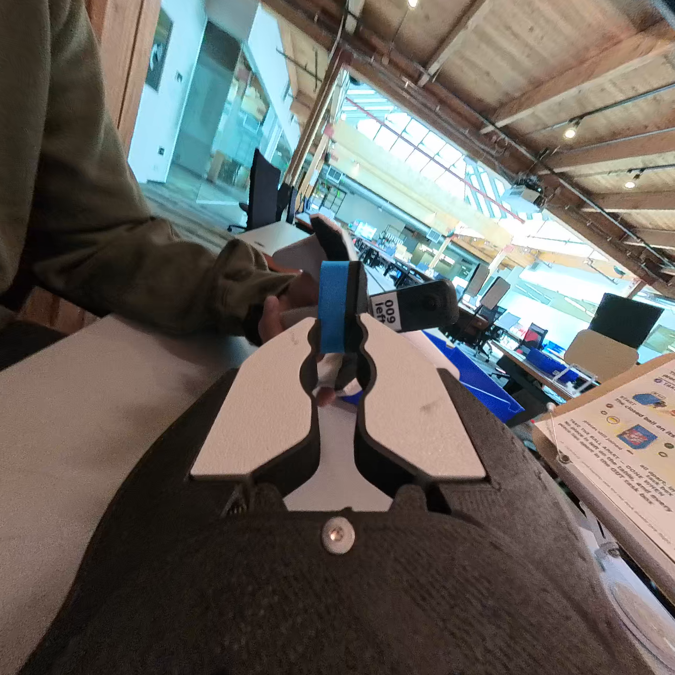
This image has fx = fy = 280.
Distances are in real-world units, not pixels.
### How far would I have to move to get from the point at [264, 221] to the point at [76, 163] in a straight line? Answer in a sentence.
Measured in 3D, the distance from the point at [264, 221] to the point at [76, 163] is 1.17 m.

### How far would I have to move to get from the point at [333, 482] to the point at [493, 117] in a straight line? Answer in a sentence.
Measured in 3D, the distance from the point at [333, 482] to the point at [493, 117] is 5.81 m.

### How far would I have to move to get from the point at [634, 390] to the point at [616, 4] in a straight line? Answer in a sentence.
Measured in 3D, the distance from the point at [634, 390] to the point at [616, 4] is 3.95 m.

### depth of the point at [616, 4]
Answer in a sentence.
The range from the camera to the point at [616, 4] is 2.34 m.

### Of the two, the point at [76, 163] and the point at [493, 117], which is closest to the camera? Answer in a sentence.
The nearer to the camera, of the point at [76, 163] and the point at [493, 117], is the point at [76, 163].

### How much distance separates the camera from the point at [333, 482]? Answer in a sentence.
The depth of the point at [333, 482] is 0.27 m.

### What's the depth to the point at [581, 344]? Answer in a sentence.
From where the picture was taken, the point at [581, 344] is about 1.75 m away.

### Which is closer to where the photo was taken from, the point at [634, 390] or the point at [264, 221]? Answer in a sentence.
Between the point at [634, 390] and the point at [264, 221], the one that comes first in depth is the point at [634, 390].

